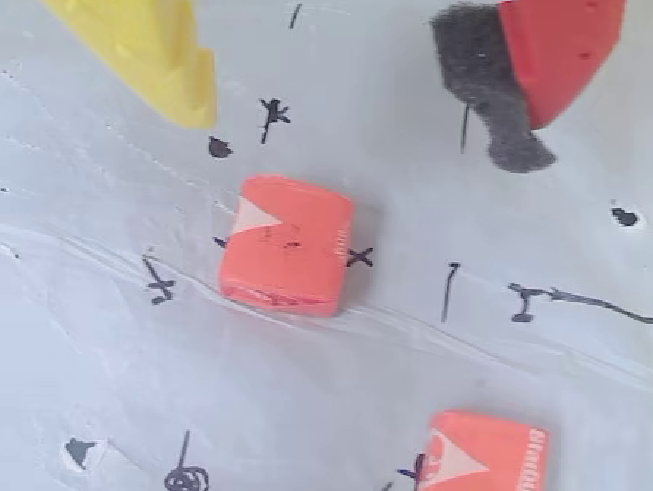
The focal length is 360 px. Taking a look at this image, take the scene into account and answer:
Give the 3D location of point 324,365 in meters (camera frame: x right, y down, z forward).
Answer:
(-0.001, 0.057, 0.166)

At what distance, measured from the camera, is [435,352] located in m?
0.177

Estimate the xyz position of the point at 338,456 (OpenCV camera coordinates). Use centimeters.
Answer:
(0.6, 9.4, 15.5)

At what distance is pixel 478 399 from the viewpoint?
0.565 ft

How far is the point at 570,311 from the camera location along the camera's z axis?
193 mm

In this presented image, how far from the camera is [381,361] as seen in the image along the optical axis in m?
0.171

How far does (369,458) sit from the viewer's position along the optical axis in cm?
15.7

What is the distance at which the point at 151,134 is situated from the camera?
181 millimetres

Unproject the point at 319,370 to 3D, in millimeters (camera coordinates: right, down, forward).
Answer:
(-3, 59, 165)

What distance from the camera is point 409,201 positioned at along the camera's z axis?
0.653 feet

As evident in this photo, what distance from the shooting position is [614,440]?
17.6cm

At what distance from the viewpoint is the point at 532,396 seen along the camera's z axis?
177mm
